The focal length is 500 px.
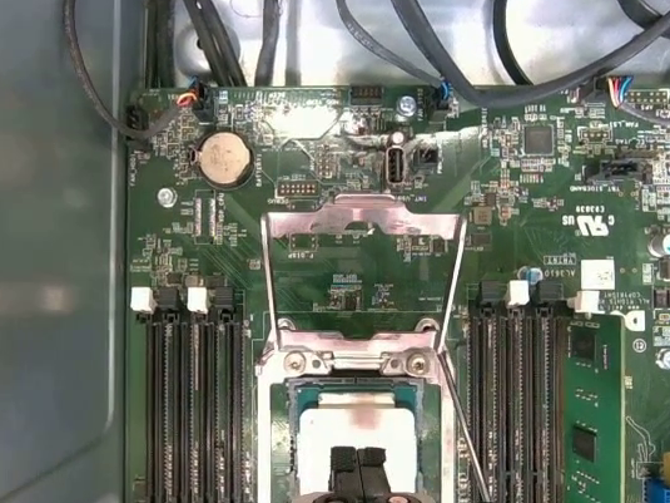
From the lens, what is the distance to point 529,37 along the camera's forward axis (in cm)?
21.4

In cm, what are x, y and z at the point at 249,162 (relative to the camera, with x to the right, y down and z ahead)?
(-3.3, -3.4, 19.2)

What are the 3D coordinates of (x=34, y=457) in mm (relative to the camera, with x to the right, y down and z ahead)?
(-86, 59, 137)

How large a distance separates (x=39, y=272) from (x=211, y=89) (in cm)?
9.3

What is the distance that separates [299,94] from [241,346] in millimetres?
102

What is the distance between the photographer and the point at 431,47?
157 mm

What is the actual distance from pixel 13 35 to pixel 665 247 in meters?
0.22

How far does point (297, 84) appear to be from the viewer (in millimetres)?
215

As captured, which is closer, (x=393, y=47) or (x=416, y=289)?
(x=416, y=289)

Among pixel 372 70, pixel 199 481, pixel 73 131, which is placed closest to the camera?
pixel 73 131

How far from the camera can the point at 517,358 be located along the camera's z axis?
18.7cm

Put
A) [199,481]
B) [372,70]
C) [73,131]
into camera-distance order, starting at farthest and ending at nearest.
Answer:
[372,70], [199,481], [73,131]

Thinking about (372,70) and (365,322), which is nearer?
(365,322)

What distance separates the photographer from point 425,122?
198mm

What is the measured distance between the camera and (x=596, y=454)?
164 mm

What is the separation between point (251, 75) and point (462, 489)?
19.0 centimetres

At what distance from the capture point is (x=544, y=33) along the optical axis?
0.21 m

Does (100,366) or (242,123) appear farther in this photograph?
(242,123)

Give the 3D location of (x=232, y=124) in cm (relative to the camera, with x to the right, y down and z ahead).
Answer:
(-4.1, -5.0, 19.9)

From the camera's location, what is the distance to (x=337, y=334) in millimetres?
187

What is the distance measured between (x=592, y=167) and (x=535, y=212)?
0.095 ft

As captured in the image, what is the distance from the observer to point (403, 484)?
17.7cm

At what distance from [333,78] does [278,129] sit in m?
0.04
